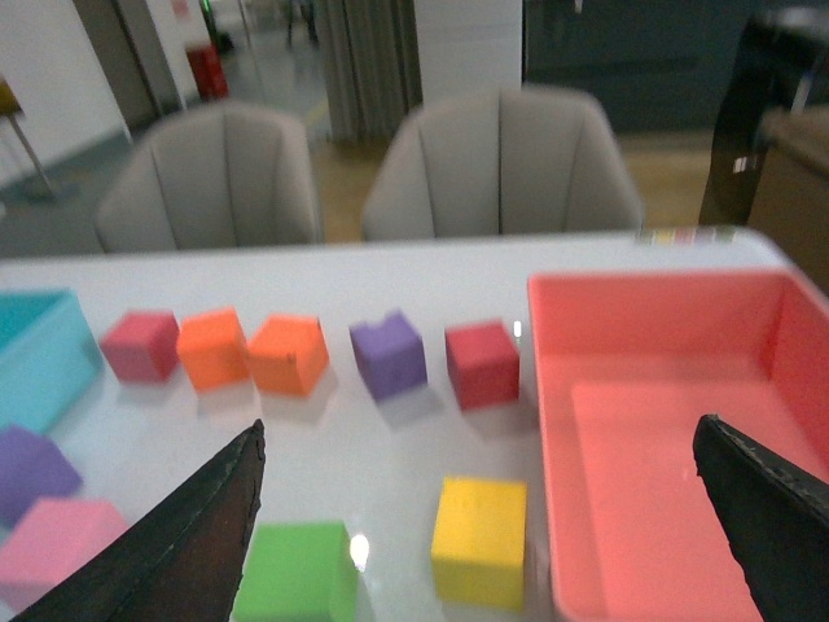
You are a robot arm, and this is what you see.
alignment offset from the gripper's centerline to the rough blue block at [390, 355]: left 3.4cm; down 21.5cm
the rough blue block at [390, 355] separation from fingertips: 40.6cm
